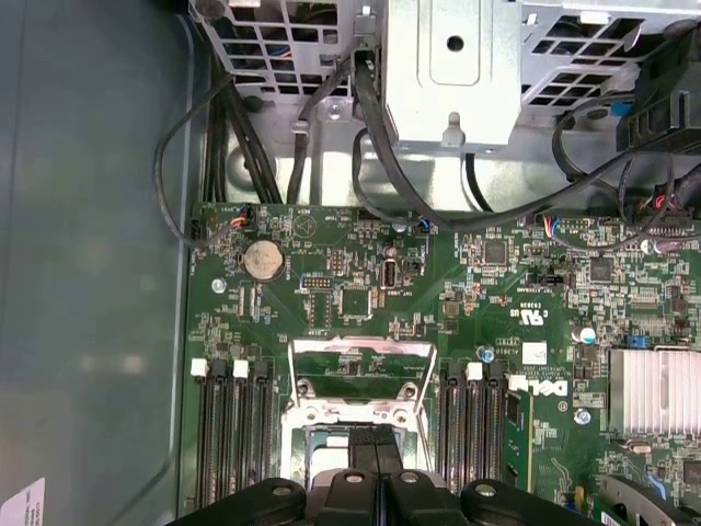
Is point (38, 107) more in the foreground than point (282, 379)? yep
Is point (489, 208) more in the foreground than point (331, 486)? nope
Please determine how far apart point (252, 396) and point (363, 323) are. In cm, please. Tell me briefly. 7 centimetres
Camera-to-point (625, 255) range? In cm, please. Tell me briefly. It's about 23 centimetres away.
Camera distance of point (252, 396)? In cm, please. Tell me briefly. 22 centimetres.
Depth of point (363, 323) from the viewer? In cm, please. Tell me briefly. Somewhere near 23 centimetres.
Find the real distance, not the image one, between point (625, 255) and point (38, 107). In cm, please. Tell me briefly. Around 26 centimetres.
